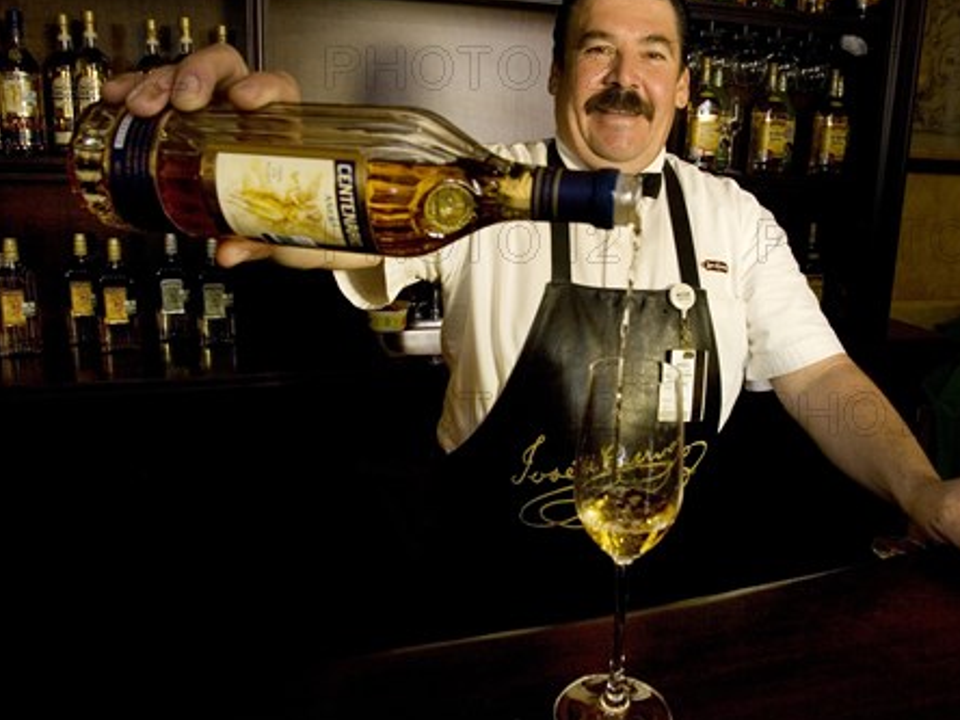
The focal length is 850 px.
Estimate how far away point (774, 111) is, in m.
2.635
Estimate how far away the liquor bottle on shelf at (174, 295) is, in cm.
214.8
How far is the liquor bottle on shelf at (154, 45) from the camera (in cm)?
210.4
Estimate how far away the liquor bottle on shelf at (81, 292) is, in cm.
207.4
